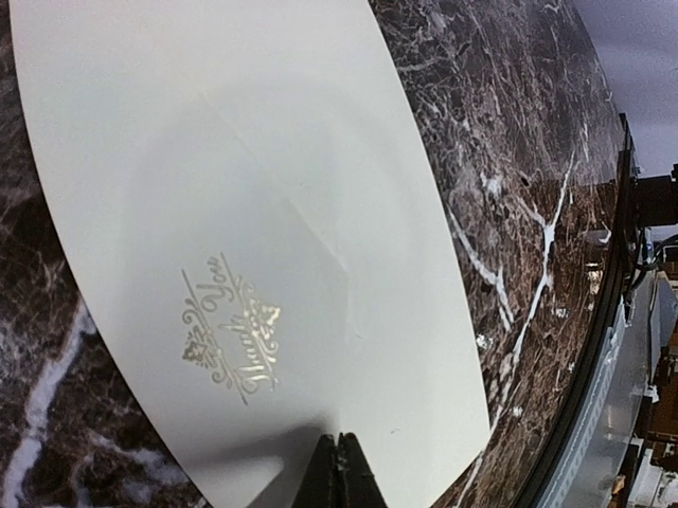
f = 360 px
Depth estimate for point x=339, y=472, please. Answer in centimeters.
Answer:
7.4
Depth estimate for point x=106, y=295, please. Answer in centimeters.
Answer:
6.7
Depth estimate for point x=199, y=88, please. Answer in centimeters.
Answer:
7.9
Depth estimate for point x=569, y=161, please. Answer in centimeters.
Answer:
21.8
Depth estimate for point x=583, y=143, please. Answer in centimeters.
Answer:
24.7
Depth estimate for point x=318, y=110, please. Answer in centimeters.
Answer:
9.8
